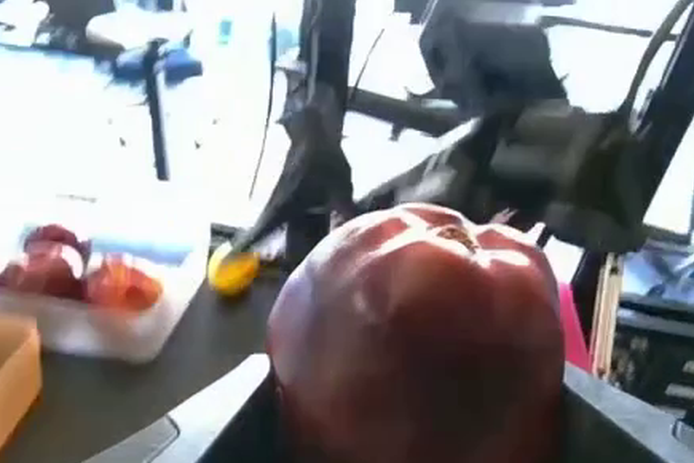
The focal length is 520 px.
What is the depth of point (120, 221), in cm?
66.0
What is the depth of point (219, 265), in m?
0.620
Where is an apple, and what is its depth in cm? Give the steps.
Location: (418, 380)
Edges: (276, 386), (560, 388)
Span in pixels = √((560 - 276)² + (388 - 386)²) = 284 px
True span ≈ 4.9 cm
Distance from the camera = focal length × true span / span in pixels = 520 × 4.9 / 284 = 9.0 cm
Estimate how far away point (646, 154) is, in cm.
52.1
